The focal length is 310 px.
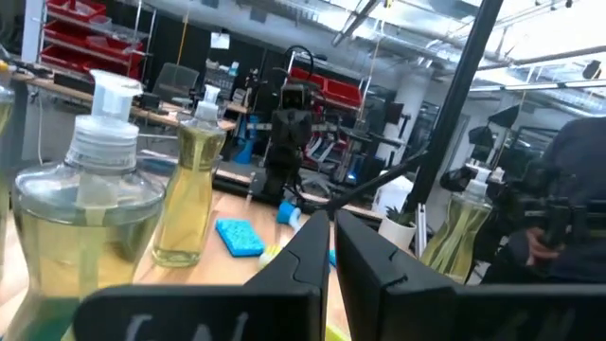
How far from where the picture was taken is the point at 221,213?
63.3 centimetres

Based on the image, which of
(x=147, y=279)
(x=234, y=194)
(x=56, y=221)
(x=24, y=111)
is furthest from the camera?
(x=24, y=111)

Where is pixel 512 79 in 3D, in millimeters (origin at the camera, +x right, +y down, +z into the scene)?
(3382, -1538, 4953)

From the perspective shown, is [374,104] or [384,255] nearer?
[384,255]

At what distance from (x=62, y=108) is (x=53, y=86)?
8.145 ft

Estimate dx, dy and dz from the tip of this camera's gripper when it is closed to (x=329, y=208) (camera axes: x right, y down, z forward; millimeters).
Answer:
(49, 71, 666)

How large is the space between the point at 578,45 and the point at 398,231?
15.135ft

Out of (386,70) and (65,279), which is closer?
(65,279)

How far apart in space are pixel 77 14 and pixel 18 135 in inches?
104.25

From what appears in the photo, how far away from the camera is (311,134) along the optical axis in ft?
1.979

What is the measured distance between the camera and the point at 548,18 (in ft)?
12.089

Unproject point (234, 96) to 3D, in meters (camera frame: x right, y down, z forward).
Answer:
(-1.090, -1.182, 4.691)

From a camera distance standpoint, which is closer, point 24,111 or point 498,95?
point 24,111

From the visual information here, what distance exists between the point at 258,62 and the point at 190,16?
122.0 cm

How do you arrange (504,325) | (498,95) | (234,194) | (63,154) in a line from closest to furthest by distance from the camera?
(504,325) → (234,194) → (63,154) → (498,95)

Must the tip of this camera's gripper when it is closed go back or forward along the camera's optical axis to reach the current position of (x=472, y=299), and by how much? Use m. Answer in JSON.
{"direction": "back", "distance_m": 0.075}

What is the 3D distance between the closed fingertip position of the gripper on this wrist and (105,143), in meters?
0.108

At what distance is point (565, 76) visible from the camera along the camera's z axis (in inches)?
169.44

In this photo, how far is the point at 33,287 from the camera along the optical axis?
0.140m

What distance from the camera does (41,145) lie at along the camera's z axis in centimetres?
283.8

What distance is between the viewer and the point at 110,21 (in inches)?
167.18

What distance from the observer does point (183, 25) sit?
4.586 meters

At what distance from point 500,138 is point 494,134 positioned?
0.131m

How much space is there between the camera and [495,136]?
4922 millimetres

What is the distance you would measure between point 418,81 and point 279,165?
488.0 cm

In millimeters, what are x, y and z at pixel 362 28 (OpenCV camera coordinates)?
(888, -2264, 4785)

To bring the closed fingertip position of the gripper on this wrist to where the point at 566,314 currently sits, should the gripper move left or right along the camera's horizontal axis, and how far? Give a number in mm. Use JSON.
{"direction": "right", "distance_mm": 19}
